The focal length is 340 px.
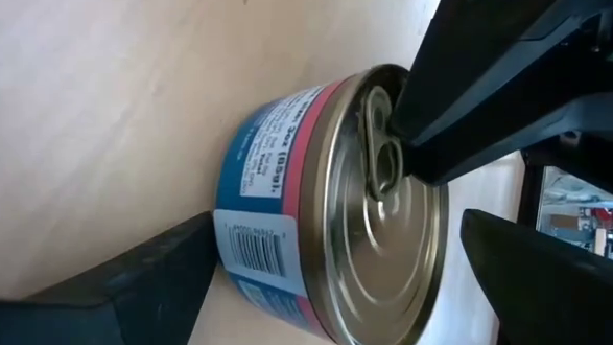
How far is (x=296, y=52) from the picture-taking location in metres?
0.12

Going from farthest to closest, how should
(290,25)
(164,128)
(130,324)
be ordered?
(290,25)
(164,128)
(130,324)

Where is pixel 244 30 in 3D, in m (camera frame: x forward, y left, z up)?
(0.103, 0.019, 0.043)

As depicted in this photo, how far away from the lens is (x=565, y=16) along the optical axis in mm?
71

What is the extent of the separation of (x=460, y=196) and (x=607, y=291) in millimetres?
202

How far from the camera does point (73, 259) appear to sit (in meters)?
0.07

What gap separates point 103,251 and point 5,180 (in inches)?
0.93

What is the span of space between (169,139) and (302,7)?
0.07m

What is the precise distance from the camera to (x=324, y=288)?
7.8 cm

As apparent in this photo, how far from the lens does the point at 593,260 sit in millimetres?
71

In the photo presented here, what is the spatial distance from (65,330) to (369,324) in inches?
2.69

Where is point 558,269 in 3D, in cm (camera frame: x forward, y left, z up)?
(7.1, -5.2, -2.0)

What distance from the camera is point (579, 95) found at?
8.7 centimetres

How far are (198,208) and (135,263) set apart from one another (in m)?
0.03

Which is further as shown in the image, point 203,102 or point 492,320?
point 492,320

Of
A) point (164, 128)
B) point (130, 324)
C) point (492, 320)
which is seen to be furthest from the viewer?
point (492, 320)

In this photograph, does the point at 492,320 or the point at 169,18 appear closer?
the point at 169,18

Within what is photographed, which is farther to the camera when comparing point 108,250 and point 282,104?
point 282,104

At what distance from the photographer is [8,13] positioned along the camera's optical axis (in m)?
0.06

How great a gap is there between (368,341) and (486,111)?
0.07 m

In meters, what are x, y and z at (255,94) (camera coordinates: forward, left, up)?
(0.107, 0.016, 0.025)

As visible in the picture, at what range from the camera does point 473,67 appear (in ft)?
0.25

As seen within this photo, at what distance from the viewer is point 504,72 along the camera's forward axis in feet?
0.26
